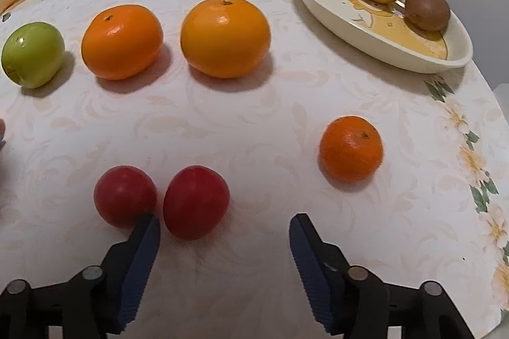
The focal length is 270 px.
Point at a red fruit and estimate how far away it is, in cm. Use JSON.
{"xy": [196, 201], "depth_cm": 11.5}
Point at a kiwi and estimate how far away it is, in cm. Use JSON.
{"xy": [426, 9], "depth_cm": 18.6}
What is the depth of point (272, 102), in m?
0.170
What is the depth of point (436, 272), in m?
0.112
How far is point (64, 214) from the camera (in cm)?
13.5
